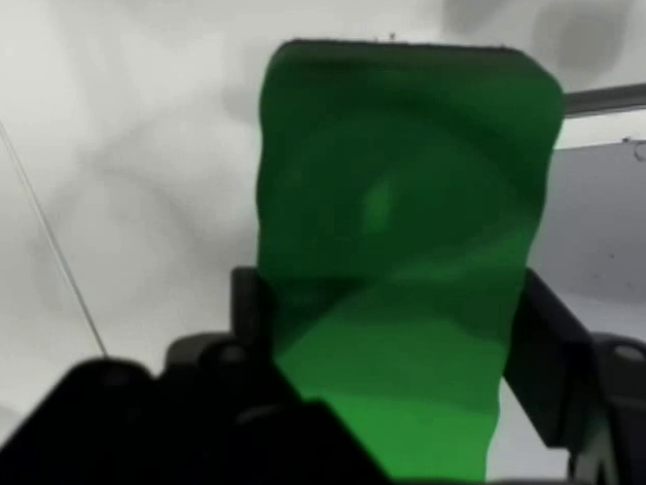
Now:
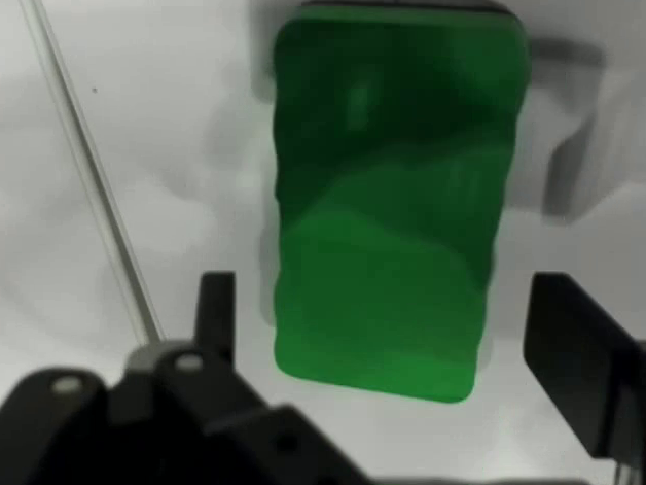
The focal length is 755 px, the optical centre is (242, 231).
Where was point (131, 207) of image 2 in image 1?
[101, 313]
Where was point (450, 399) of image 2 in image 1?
hidden
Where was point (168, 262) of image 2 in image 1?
[123, 342]
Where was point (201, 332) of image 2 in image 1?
on the gripper
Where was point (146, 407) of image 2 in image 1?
on the gripper
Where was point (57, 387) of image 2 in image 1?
on the gripper
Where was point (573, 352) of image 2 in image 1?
on the gripper
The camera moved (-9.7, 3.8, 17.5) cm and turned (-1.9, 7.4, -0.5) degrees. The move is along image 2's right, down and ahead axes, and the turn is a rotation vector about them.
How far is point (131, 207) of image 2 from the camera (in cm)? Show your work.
Same point in image 1: (101, 313)
Lens distortion: small
Corrected for the turn = (101, 313) rotated by (1.9, -7.4, 0.5) degrees = (-3, 288)
Shift in x = -3 - 131 = -134 px
Pixels from centre = -3 - 242 = -245 px
Depth = (focal length · move right - pixels from centre · move ahead) / shift = (755 · (-9.7) - (-245) · 17.5) / (-134) = (-7323.5 - (-4287.5)) / (-134) = -3036 / (-134) = 22.7 cm
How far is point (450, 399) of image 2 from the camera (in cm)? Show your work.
Same point in image 1: hidden, so can't triangulate
Estimated depth ≈ 21.1 cm
